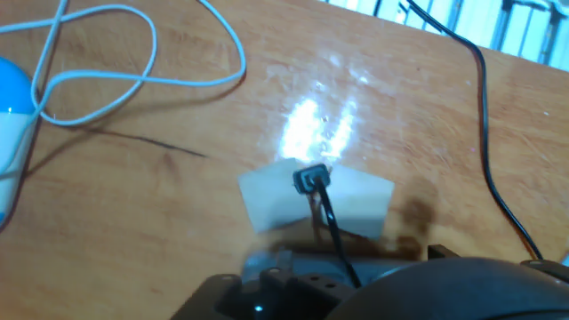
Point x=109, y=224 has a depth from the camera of 36.9 centimetres.
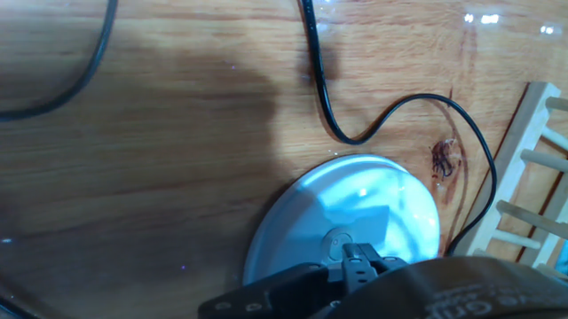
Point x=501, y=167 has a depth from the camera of 31.7 centimetres.
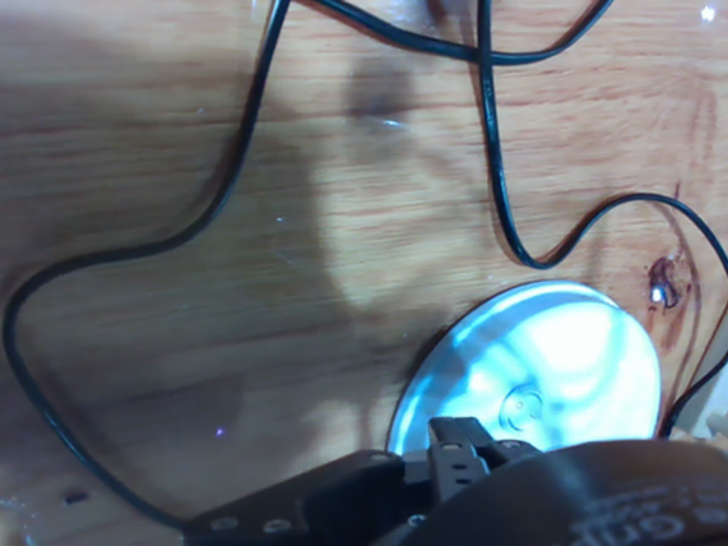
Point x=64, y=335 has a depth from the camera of 21.4 centimetres.
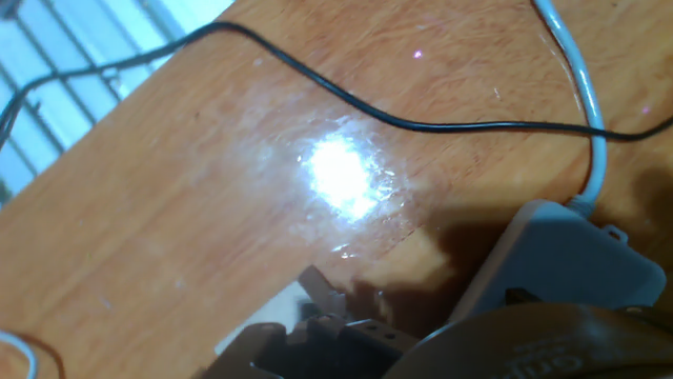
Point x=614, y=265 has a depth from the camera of 22.3 centimetres.
